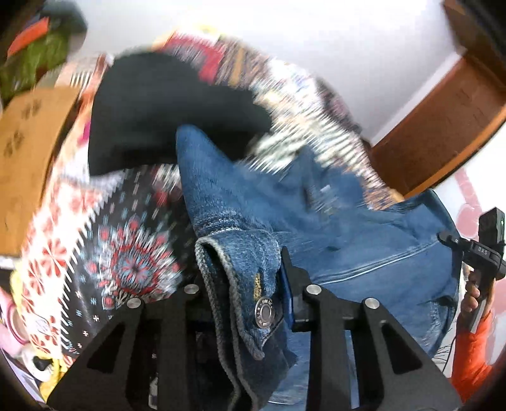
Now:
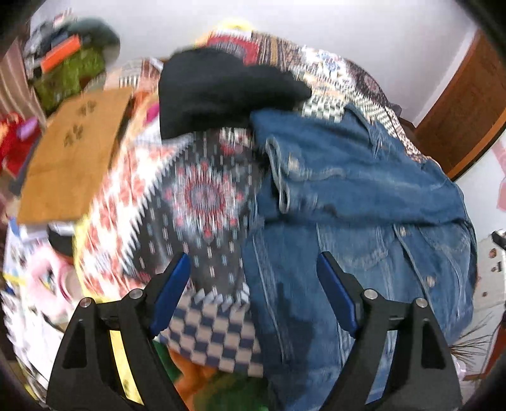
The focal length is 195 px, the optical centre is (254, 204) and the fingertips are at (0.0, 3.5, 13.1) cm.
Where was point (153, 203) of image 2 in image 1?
[76, 276]
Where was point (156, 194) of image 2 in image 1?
[78, 263]
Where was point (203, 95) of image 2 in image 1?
[136, 123]
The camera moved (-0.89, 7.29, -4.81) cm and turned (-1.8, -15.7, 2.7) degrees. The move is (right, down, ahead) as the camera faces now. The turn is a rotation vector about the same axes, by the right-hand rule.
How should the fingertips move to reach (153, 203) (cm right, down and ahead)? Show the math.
Match in image 1: (76, 276)
Lens distortion: too large to triangulate
Estimated depth ≈ 20.9 cm
Right of the camera ≈ -12.0 cm
Down from the camera ≈ -0.1 cm
Offset = (right, down, depth) - fingertips = (-12.0, -0.1, 20.9) - (0.0, 3.5, 13.1) = (-12.0, -3.6, 7.8) cm
Between the fingers? no
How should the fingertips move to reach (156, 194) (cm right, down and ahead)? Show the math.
Match in image 1: (78, 263)
Lens distortion: too large to triangulate
Estimated depth ≈ 21.5 cm
Right of the camera ≈ -11.9 cm
Down from the camera ≈ -1.3 cm
Offset = (right, down, depth) - fingertips = (-11.9, -1.3, 21.5) - (0.0, 3.5, 13.1) = (-11.9, -4.8, 8.4) cm
Between the fingers? no
